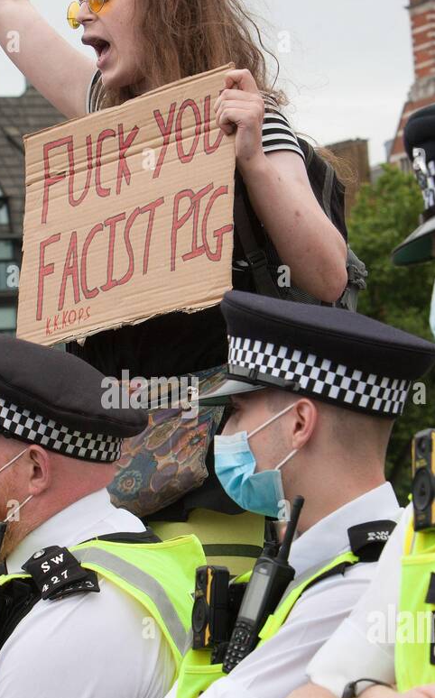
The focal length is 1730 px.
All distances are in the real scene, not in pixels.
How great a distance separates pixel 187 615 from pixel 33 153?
1528mm

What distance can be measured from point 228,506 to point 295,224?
79 cm

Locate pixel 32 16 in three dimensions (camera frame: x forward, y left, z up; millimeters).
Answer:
(5624, 596, 1071)

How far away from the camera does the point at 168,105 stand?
183 inches

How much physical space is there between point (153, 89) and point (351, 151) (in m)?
42.1

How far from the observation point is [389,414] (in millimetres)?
3891

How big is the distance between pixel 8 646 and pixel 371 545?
1.05m

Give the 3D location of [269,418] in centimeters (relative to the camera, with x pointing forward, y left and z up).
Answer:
(388, -12, -16)

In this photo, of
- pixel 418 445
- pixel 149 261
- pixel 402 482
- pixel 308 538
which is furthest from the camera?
pixel 402 482

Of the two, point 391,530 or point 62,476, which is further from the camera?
point 62,476

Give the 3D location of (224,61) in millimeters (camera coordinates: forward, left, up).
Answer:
(4915, -18, 806)

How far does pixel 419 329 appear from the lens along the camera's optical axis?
36635 millimetres

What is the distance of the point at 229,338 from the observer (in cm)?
405

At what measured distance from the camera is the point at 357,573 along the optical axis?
3.64m

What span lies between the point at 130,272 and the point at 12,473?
63cm

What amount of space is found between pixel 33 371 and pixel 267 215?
0.74 m

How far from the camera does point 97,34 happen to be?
192 inches

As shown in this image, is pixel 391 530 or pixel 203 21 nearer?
pixel 391 530

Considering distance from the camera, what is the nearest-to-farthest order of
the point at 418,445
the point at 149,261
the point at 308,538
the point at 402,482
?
the point at 418,445 → the point at 308,538 → the point at 149,261 → the point at 402,482

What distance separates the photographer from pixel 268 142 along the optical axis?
4585 millimetres

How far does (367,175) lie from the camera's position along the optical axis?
50335 millimetres

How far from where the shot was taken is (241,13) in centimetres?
508
